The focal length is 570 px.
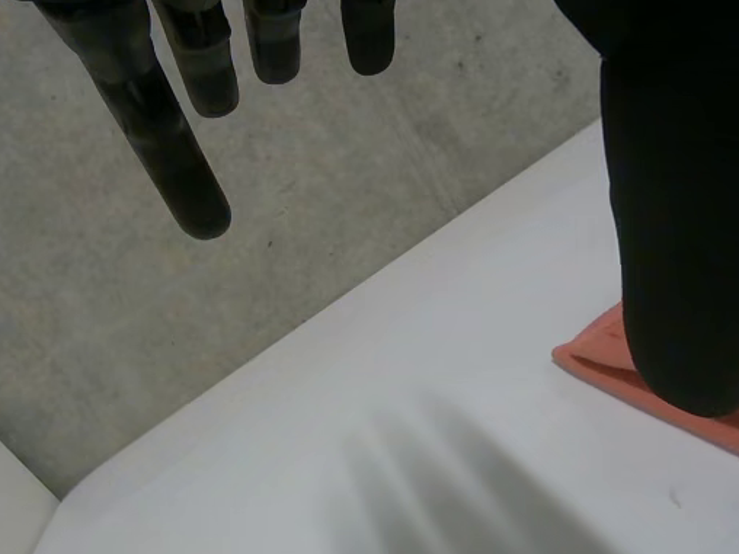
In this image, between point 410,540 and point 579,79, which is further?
point 579,79

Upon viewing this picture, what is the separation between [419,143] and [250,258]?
9.60 inches

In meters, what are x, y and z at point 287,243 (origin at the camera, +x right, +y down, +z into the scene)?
(-0.096, -0.039, 0.675)

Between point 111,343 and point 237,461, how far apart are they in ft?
0.926

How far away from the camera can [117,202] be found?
2.053 feet

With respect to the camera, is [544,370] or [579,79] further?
[579,79]

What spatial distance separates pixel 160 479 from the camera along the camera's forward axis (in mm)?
509

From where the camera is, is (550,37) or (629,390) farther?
(550,37)

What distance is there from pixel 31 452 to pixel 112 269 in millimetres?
227

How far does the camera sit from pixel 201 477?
18.08 inches

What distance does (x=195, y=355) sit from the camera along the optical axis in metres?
0.669

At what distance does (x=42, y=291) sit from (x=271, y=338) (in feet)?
0.817

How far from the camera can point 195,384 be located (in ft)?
2.208

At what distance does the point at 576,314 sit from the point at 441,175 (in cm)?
39.0

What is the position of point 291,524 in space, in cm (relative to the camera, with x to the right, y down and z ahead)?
(-4.5, 14.2, 32.5)

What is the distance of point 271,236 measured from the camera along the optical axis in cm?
66.9

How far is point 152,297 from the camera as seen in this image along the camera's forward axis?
64.9 cm

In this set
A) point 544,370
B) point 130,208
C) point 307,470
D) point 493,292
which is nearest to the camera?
point 544,370

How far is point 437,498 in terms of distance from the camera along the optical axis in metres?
0.273

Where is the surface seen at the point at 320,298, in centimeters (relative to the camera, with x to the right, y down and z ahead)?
(-5.8, 2.7, 69.2)

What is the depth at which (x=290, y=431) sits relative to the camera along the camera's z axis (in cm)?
43.8

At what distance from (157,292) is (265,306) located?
0.394ft

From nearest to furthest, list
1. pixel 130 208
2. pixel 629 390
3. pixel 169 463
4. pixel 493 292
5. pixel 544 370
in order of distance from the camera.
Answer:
pixel 629 390 → pixel 544 370 → pixel 493 292 → pixel 169 463 → pixel 130 208
